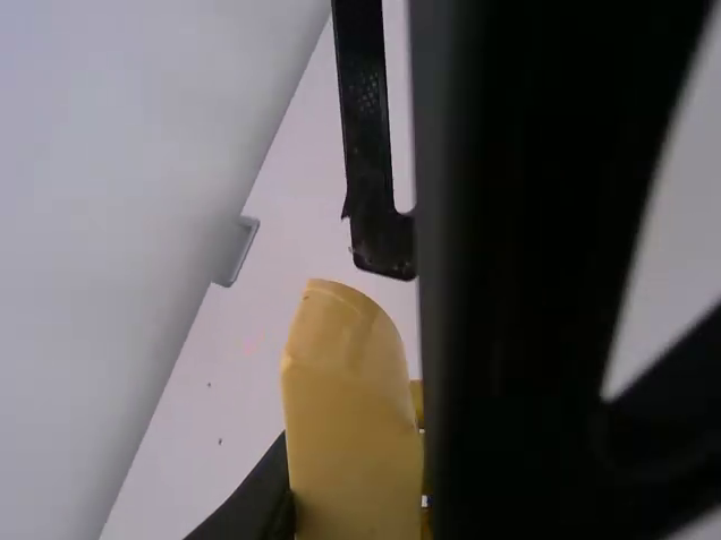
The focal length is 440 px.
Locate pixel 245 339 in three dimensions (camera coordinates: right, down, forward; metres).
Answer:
(-0.093, 0.056, 0.359)

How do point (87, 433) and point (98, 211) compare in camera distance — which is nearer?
point (98, 211)

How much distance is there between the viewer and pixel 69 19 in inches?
12.03

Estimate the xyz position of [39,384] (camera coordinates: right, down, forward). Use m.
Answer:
(-0.247, 0.088, 0.341)

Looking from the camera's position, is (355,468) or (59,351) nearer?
(355,468)

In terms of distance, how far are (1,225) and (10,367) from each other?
0.342ft

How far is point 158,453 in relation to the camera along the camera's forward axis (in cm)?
37.1

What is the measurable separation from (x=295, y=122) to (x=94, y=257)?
0.676ft

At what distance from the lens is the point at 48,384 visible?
13.63 inches

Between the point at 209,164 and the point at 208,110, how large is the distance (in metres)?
0.05

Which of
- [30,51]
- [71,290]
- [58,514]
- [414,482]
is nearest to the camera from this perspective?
[414,482]

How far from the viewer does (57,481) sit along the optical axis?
1.205 feet

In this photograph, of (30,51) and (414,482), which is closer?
(414,482)

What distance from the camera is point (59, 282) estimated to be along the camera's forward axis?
33.7cm

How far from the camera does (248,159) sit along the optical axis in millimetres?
434

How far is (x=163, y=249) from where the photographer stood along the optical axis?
391mm

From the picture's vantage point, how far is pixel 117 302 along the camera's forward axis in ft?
1.22

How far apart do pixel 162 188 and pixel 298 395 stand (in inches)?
14.57

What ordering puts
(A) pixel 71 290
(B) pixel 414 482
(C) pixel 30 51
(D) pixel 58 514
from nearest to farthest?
(B) pixel 414 482 → (C) pixel 30 51 → (A) pixel 71 290 → (D) pixel 58 514

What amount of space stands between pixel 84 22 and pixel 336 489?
1.226ft

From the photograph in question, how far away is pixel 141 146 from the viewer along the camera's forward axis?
14.08 inches

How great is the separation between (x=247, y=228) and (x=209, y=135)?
8.9 centimetres

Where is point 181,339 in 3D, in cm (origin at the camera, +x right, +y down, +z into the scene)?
(-17.0, 6.6, 42.3)
